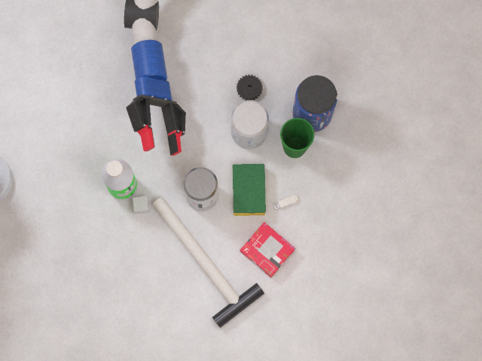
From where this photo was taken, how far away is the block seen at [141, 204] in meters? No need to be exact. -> approx. 2.3 metres
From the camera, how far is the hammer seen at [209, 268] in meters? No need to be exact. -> approx. 2.3 metres
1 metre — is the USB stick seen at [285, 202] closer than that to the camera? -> no
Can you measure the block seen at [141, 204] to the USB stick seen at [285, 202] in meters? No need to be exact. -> approx. 0.3 metres
